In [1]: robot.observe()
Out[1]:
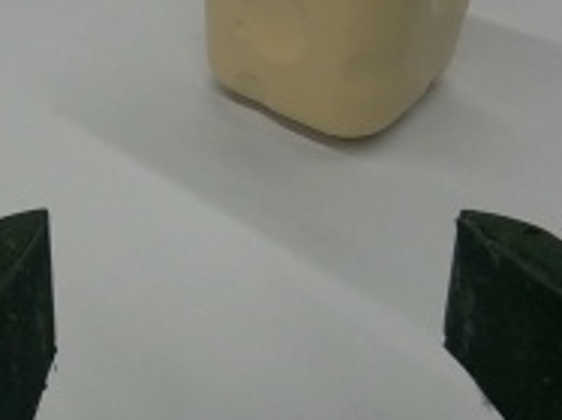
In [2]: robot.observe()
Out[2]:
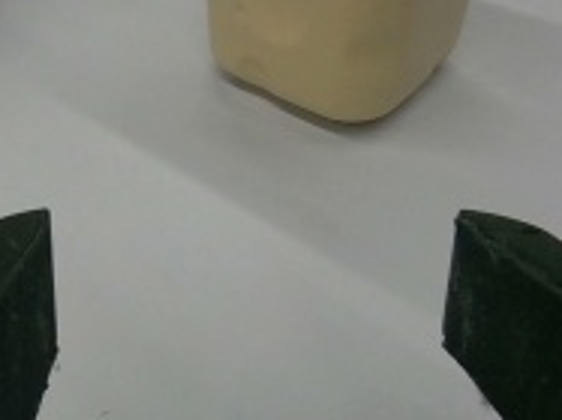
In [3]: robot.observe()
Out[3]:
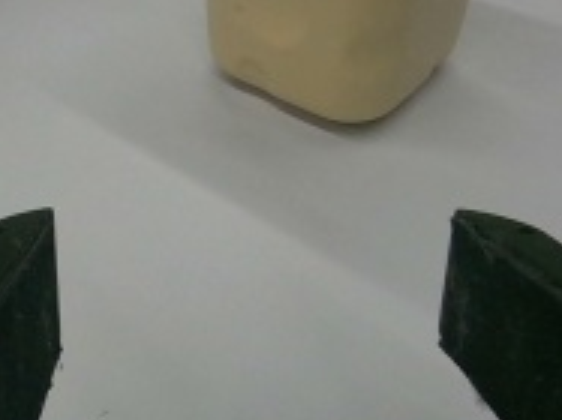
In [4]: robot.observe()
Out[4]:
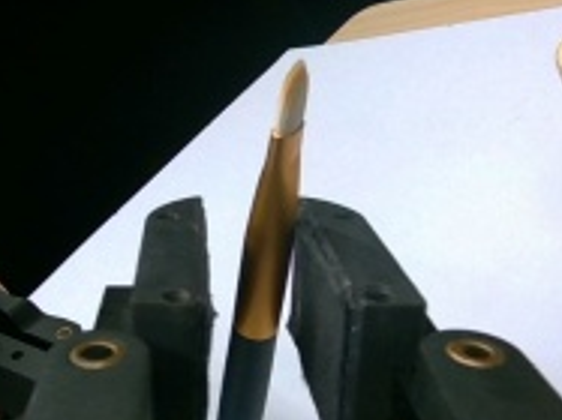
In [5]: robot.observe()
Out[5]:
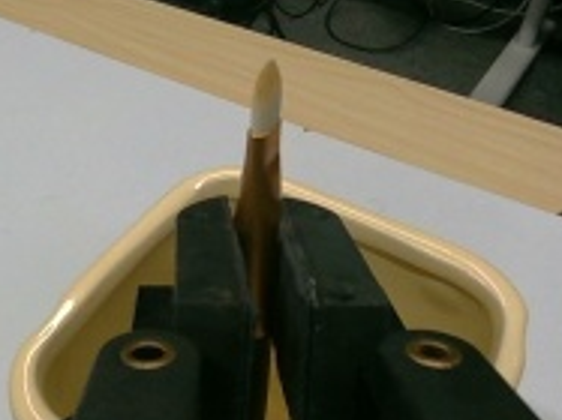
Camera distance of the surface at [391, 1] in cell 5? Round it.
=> 1.80 metres
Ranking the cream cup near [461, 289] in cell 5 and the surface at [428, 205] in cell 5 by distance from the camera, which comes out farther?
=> The surface at [428, 205] in cell 5
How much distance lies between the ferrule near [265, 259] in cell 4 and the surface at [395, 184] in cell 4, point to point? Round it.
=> 0.30 metres
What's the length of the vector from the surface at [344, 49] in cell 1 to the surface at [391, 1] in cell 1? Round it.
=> 0.02 metres
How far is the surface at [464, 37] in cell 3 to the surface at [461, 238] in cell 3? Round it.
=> 0.22 metres
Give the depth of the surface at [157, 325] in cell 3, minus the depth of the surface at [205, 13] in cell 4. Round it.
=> -1.16 metres
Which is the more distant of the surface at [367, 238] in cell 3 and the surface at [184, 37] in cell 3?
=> The surface at [184, 37] in cell 3
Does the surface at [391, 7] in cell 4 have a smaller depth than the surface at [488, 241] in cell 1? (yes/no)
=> No
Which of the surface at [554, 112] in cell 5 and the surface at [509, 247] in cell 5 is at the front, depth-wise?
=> The surface at [509, 247] in cell 5
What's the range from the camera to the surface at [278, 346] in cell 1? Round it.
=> 0.19 metres
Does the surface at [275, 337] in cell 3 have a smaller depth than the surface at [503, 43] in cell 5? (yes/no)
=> Yes
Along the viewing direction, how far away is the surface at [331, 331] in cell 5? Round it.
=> 0.08 metres
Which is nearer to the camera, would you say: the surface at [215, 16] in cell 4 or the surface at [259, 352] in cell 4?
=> The surface at [259, 352] in cell 4
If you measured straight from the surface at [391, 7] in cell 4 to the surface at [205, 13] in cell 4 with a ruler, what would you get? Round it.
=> 0.76 metres
